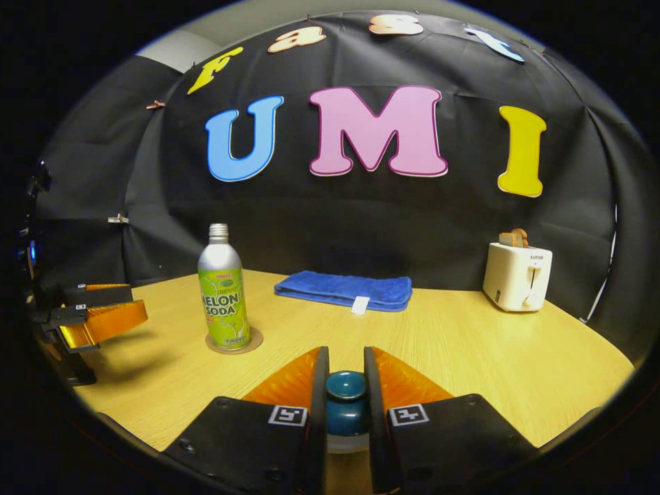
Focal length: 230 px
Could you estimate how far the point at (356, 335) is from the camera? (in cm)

36.1 centimeters

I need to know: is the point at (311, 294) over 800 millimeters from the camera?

nope

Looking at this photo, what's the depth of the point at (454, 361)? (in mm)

247 millimeters

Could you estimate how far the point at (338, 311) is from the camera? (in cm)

48.5 centimeters

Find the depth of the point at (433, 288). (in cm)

63.7 centimeters

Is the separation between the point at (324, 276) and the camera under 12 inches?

nope

